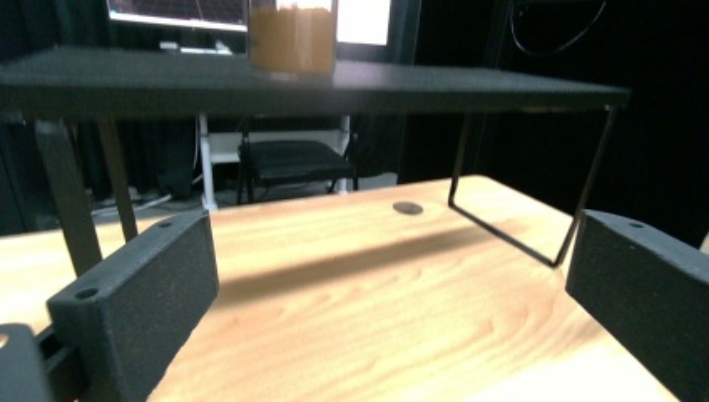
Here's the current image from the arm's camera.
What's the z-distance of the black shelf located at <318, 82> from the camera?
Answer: About 8.5 in from the camera.
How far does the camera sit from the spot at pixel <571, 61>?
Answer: Somewhere near 47.8 in.
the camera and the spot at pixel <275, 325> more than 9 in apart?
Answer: yes
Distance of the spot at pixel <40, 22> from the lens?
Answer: The camera is 61.0 in from the spot at pixel <40, 22>.
